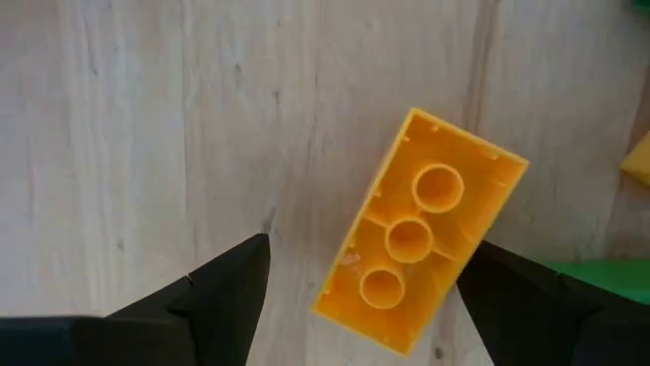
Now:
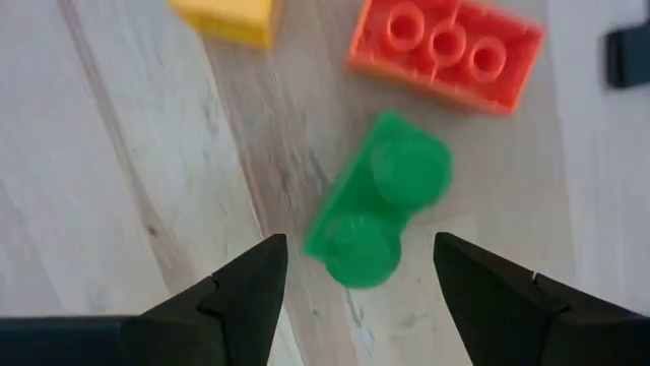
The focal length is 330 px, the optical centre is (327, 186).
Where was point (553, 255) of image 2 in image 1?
out of view
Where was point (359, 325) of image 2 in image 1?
out of view
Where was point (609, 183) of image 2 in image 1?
out of view
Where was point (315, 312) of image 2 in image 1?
out of view
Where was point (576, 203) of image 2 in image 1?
out of view
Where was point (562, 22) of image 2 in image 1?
out of view
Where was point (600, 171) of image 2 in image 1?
out of view
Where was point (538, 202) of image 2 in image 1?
out of view
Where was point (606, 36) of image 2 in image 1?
out of view
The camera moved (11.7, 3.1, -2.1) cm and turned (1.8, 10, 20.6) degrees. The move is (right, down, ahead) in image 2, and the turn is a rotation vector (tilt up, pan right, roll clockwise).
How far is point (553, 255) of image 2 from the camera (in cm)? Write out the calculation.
Match in image 1: out of view, so can't triangulate
Depth ≈ 16.1 cm
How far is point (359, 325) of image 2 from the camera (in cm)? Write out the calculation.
Match in image 1: out of view, so can't triangulate
Depth ≈ 16.0 cm
